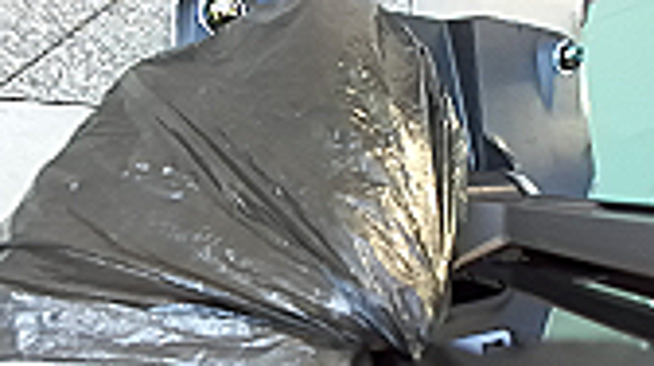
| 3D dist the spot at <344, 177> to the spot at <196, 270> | 65 millimeters |
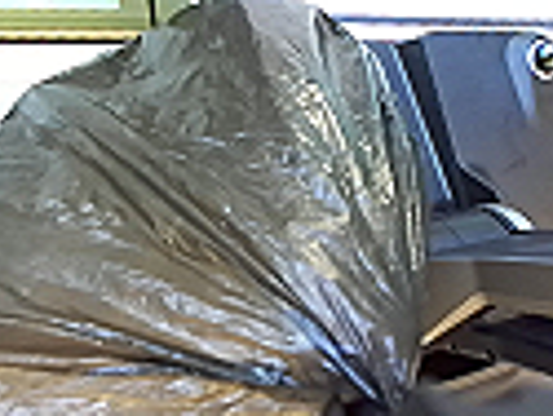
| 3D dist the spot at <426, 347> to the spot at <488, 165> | 305 millimeters |
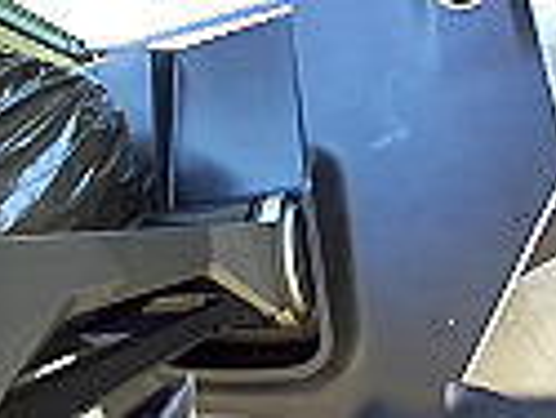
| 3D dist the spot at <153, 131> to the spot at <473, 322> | 420 millimeters |
